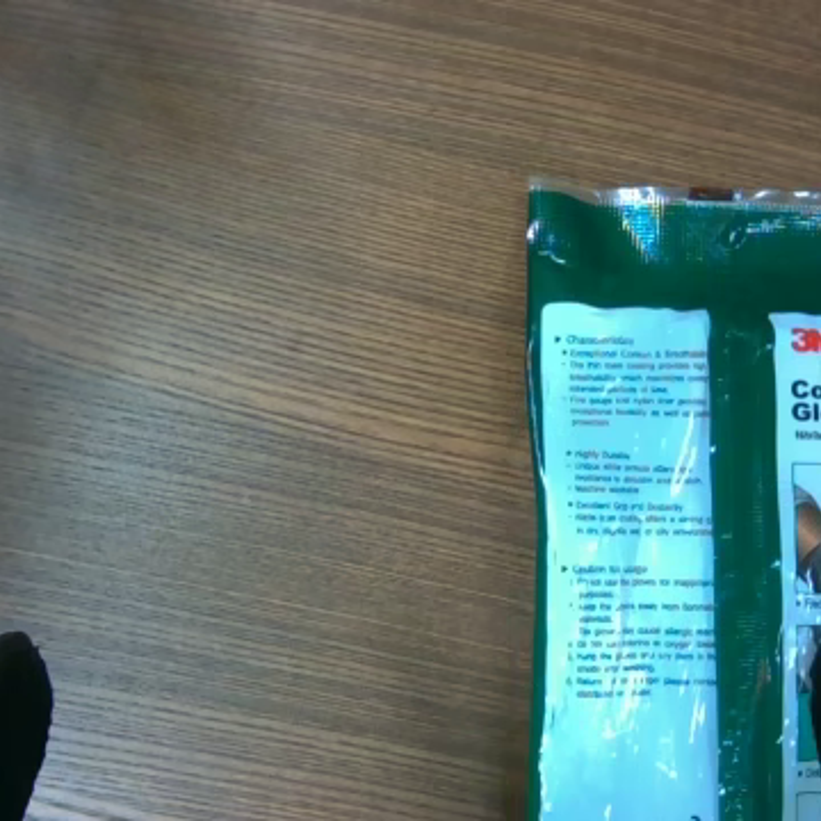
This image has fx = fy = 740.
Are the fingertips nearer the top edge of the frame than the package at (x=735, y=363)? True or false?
false
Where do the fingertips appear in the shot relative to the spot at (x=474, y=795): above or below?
above
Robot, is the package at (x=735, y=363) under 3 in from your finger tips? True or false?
false
